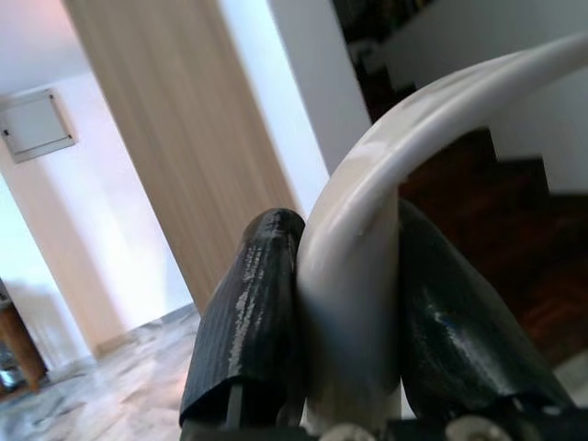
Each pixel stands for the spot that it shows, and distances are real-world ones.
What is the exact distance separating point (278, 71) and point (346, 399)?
952 millimetres

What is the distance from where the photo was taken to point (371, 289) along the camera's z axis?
61 millimetres

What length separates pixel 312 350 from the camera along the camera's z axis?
0.221 ft

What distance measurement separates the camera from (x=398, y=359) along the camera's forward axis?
0.06m

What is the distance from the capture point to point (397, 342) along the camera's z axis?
63mm

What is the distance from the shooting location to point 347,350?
0.212ft

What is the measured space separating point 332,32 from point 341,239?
0.91 meters

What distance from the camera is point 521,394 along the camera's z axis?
0.07 m

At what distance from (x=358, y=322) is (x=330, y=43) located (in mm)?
900

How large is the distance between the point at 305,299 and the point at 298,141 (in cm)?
92.4

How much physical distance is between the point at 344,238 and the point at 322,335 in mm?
19

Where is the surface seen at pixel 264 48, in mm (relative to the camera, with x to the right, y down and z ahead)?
(-74, -437, 970)

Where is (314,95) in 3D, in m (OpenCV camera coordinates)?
(0.051, -0.277, 0.854)

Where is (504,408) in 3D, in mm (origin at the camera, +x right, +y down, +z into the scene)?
(42, 38, 74)

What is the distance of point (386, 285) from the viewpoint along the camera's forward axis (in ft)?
0.20

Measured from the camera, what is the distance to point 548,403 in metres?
0.07

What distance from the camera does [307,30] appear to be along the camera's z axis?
851 mm
